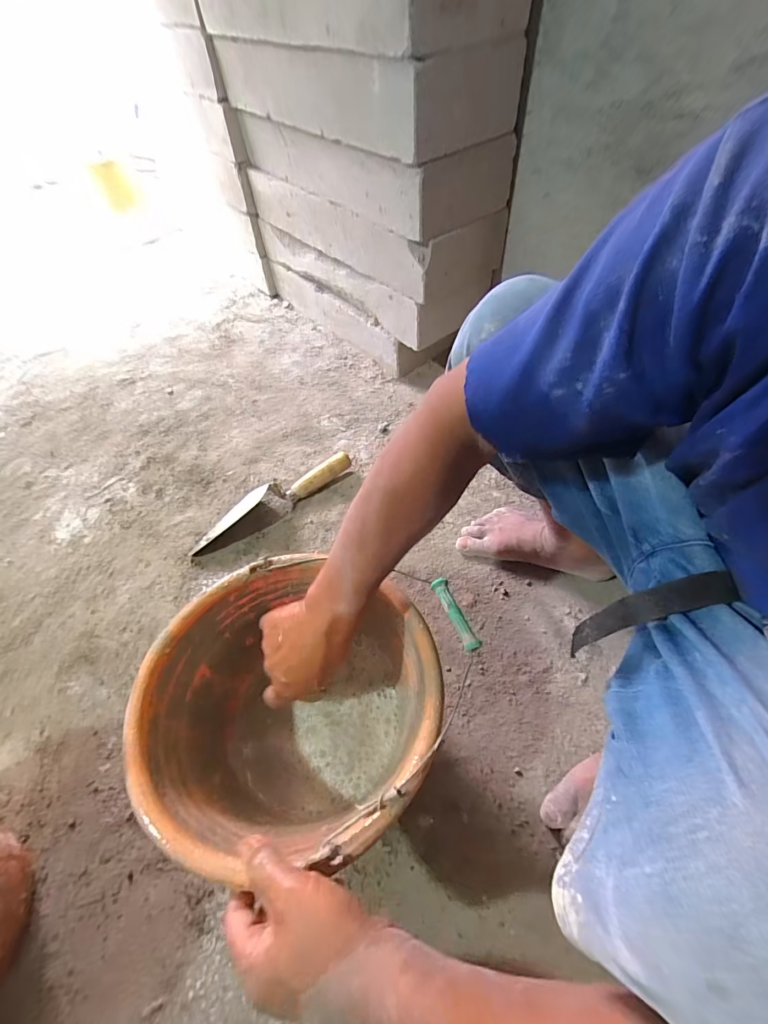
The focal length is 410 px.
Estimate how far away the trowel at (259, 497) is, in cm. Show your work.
Edge pixels: (195, 545), (352, 461)
Physical span ≈ 31.5 cm
Span in the image = √((352 - 195)² + (545 - 461)²) = 178 px
Depth = focal length × physical span / span in the image = 410 × 31.5 / 178 = 72.6 cm
